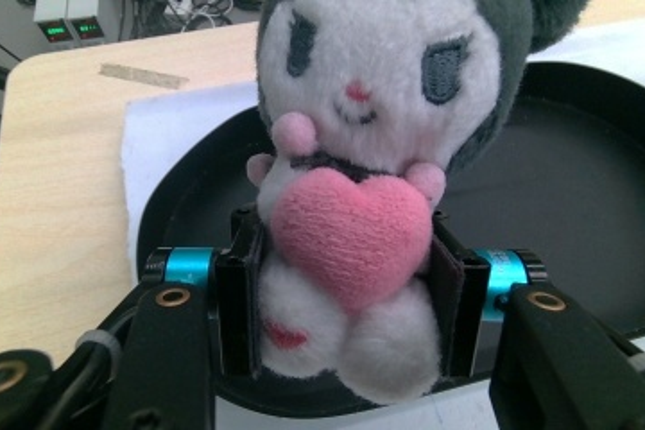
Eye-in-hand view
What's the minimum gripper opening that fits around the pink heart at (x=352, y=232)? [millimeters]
31 mm.
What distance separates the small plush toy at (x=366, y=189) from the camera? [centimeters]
8 cm.
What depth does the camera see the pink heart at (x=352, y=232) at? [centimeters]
8 cm.
